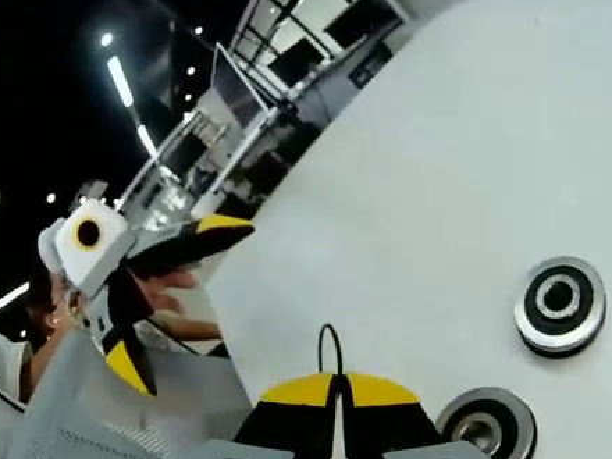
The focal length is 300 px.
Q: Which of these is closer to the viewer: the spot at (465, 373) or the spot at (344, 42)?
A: spot at (465, 373)
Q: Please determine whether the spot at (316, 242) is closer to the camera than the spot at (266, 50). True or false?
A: True.
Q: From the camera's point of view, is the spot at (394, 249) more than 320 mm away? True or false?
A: False.
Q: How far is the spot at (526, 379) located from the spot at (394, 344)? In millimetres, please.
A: 82
